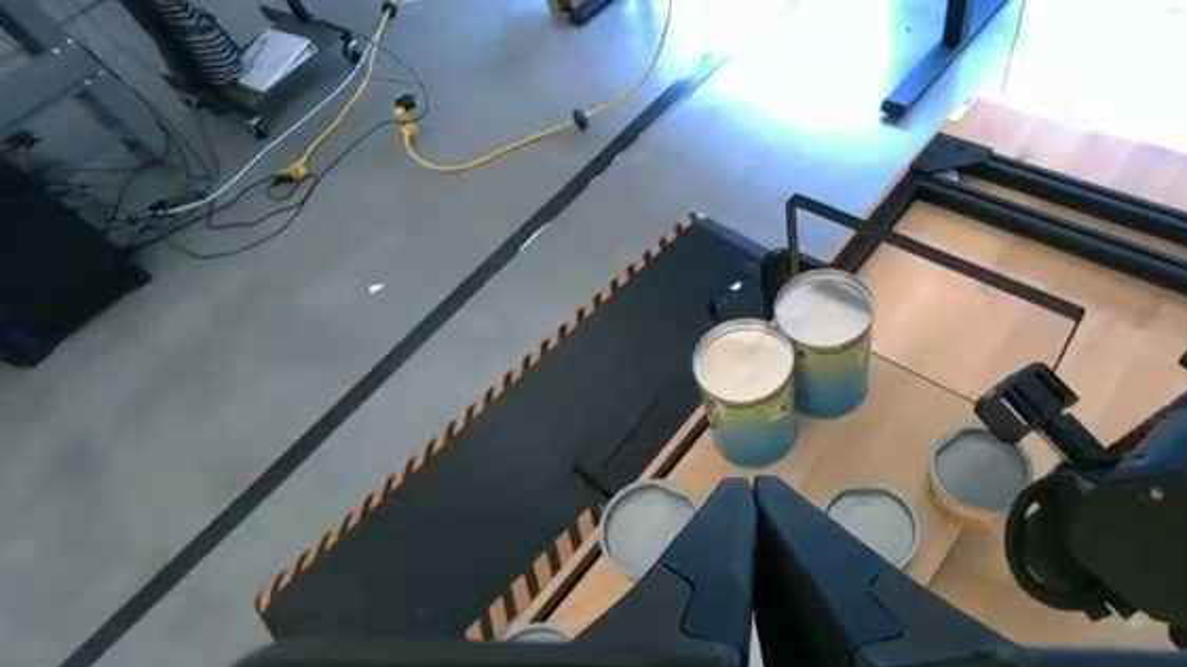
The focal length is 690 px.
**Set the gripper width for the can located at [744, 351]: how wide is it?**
61 mm

